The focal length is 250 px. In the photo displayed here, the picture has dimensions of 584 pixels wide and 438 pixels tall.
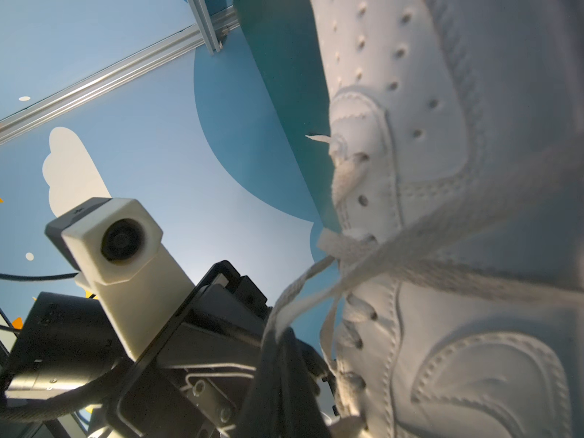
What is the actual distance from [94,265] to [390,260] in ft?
0.40

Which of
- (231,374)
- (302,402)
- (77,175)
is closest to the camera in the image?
(302,402)

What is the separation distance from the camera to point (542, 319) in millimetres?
69

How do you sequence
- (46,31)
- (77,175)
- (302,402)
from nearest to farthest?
(302,402), (46,31), (77,175)

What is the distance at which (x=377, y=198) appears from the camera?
0.07 meters

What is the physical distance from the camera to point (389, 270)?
0.08m

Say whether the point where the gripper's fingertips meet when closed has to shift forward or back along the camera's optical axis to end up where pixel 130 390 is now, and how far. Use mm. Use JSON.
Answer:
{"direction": "forward", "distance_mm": 24}

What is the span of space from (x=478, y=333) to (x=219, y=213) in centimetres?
68.7

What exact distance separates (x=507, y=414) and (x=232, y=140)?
682 mm

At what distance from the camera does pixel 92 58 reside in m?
0.52

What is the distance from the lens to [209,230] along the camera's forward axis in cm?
71.2

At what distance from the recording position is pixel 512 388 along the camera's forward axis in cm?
7.4

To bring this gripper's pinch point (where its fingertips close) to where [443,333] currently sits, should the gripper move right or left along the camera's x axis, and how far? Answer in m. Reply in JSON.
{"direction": "right", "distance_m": 0.051}

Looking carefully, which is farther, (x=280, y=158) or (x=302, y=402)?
(x=280, y=158)

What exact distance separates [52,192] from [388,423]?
0.87 metres

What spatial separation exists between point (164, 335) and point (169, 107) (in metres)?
0.65

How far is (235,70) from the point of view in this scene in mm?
621

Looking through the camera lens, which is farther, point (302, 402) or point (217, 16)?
point (217, 16)

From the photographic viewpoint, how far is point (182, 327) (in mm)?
126

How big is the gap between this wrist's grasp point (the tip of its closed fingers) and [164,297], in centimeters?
7.7

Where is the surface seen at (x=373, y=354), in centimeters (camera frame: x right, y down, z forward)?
(2.8, 4.3, 9.0)

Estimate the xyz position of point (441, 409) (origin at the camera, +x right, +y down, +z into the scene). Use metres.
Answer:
(0.044, 0.052, 0.080)

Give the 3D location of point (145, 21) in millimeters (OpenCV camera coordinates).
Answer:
(-329, -415, 497)

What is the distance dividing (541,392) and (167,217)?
74.3 centimetres

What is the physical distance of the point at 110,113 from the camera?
597 millimetres

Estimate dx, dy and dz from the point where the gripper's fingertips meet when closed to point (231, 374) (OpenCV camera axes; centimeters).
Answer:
(-2.1, 2.6, 2.3)
